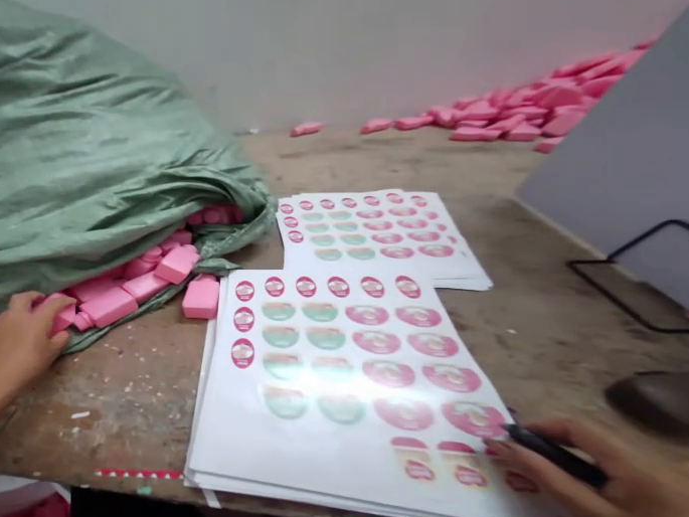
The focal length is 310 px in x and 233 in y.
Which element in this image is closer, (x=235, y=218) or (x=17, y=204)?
(x=17, y=204)

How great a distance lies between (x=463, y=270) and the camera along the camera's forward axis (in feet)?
1.851

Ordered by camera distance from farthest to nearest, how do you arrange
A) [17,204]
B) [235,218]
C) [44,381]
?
[235,218], [17,204], [44,381]

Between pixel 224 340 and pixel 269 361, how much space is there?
58mm

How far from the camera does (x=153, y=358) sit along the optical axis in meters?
0.311

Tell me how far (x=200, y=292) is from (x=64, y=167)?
0.333 m

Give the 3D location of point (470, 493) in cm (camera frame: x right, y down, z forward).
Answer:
(9.1, 22.9, 27.3)

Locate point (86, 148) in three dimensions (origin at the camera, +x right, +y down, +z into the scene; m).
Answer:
(-0.371, -0.244, 0.414)

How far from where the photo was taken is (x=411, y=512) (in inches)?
9.97

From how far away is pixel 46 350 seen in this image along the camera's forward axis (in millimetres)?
204

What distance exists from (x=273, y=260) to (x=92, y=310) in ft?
0.974

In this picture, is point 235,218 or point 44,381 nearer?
point 44,381

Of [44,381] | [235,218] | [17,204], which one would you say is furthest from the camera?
[235,218]

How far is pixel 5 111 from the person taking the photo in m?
0.346

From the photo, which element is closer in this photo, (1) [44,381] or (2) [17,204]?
(1) [44,381]

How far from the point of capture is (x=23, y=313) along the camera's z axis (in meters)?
0.208

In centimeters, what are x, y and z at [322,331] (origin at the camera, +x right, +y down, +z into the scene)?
(-1.7, 10.7, 37.8)

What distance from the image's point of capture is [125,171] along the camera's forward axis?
0.431 m

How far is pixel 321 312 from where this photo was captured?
0.407 metres

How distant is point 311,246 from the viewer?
56.8 centimetres

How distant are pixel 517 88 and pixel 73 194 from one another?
3.930 feet

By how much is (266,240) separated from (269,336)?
0.272 m

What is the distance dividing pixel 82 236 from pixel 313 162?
72.2cm
